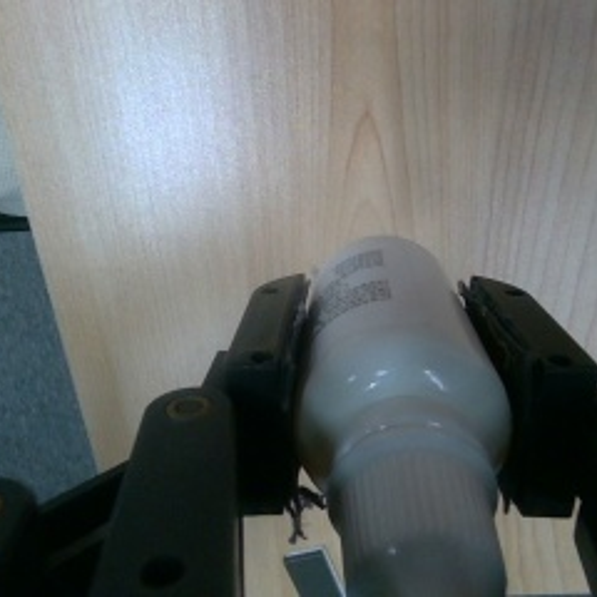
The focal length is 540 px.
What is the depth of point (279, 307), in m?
0.094
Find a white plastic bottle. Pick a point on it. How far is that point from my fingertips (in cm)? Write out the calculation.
Where the fingertips would meet: pixel (375, 329), depth ~ 11.2 cm
White plastic bottle: pixel (404, 404), depth ~ 7.1 cm
Forward = object depth - fingertip depth = 7.1 - 11.2 = -4.1 cm
Right of the fingertips ~ 0.1 cm
Down from the fingertips ~ 0.7 cm
Distance = sqrt(forward**2 + right**2 + down**2) = sqrt((-4.1)**2 + 0.1**2 + 0.7**2) = 4.2 cm
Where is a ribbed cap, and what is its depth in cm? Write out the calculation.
Position in the image: (411, 481)
Edges: (334, 524), (493, 509)
Size in pixels = sqrt((493 - 334)**2 + (524 - 509)**2) = 160 px
True size ~ 1.9 cm
Distance from the camera = focal length * true size / size in pixels = 540 * 1.9 / 160 = 6.4 cm
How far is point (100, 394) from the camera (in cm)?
23.1
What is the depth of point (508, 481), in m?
0.080
